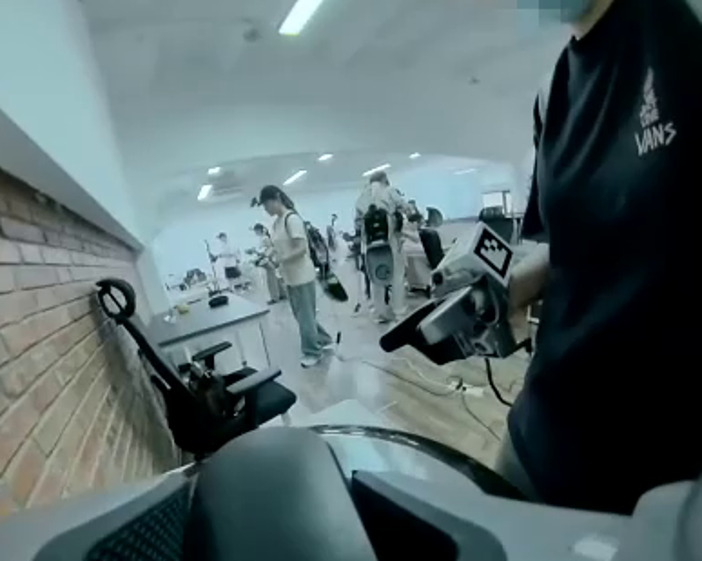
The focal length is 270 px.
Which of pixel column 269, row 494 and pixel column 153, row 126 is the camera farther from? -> Pixel column 153, row 126.
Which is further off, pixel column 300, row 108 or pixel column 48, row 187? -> Pixel column 300, row 108.
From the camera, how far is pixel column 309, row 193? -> 492 cm.
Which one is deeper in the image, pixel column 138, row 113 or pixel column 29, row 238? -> Pixel column 138, row 113.
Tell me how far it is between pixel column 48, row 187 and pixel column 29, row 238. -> 15 cm.
